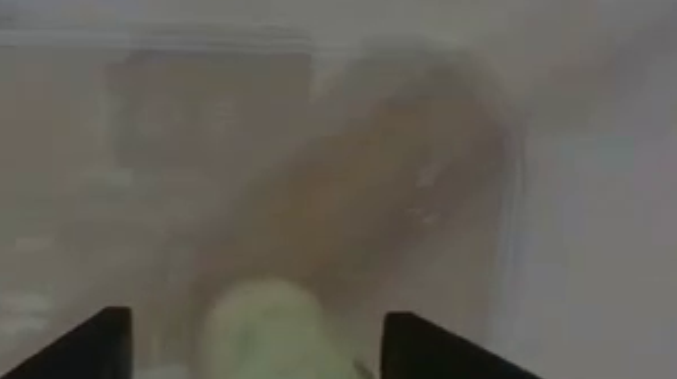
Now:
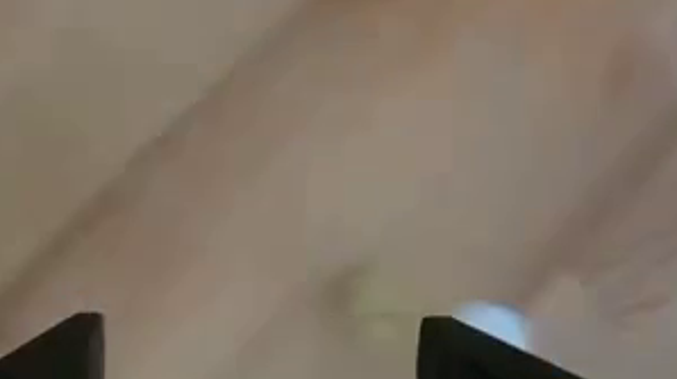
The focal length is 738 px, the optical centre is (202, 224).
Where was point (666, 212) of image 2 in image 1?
out of view
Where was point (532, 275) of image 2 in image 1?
out of view
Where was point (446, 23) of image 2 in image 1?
out of view
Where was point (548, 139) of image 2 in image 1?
out of view
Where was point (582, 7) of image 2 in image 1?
out of view
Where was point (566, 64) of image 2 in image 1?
out of view
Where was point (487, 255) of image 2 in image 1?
out of view
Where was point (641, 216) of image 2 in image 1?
out of view
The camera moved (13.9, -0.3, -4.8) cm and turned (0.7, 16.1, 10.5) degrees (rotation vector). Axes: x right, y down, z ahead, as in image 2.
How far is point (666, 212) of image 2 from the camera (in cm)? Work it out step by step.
Match in image 1: out of view, so can't triangulate
Depth by eye ≈ 28.8 cm
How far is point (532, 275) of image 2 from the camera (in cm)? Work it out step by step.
Match in image 1: out of view, so can't triangulate
Depth by eye ≈ 27.3 cm
